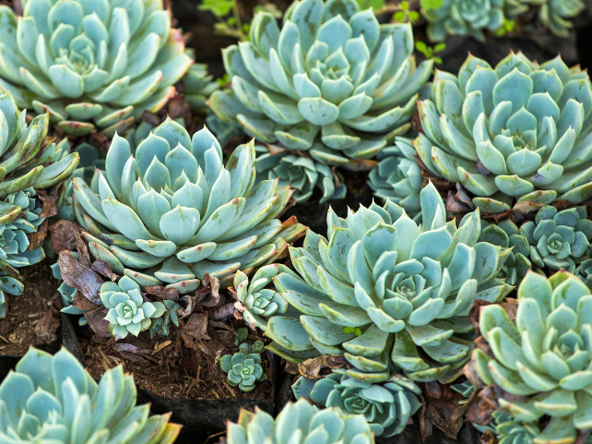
The succulent rosette @ (387, 291) lies at roughly 44.9 cm from the camera.
Behind point (552, 315), at a greater camera distance, sits point (98, 126), by 12.6 cm.
As far as I can tell, point (528, 239) is 50.5 cm from the camera.
Looking through the camera, point (163, 273) is about 46.9 cm away.
The straight-line distance between point (552, 315) and the succulent rosette @ (387, 291) is 7.2 cm.
